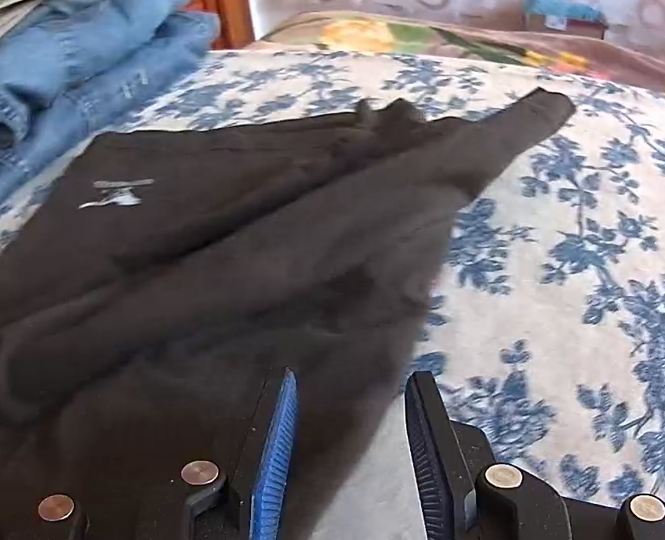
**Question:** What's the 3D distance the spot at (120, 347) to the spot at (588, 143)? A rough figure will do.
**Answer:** That's roughly 0.27 metres.

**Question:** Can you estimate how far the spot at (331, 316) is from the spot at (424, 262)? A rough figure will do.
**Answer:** Estimated: 0.04 metres.

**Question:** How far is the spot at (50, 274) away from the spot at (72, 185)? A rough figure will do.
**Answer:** It's about 0.08 metres.

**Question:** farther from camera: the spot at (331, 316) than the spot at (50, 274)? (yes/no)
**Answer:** No

